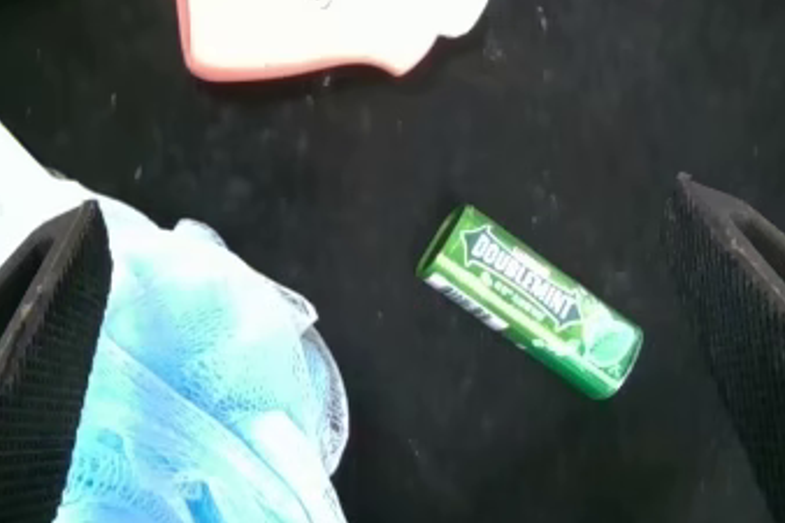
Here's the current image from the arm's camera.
> Check the length of the green gum pack. Roughly is fine. Write numbers in words.
Eight centimetres.
> Would a 5 centimetres slot accommodate the green gum pack widthwise?
Yep.
> the depth at the light-blue bath pouf? Roughly is fine. Write numbers in words.
Thirteen centimetres.
> distance camera the pink bottle
Roughly is fine. Write numbers in words.
Twenty-five centimetres.
> What is the depth value of the green gum pack? Roughly is fine. Write numbers in words.
Twenty-six centimetres.
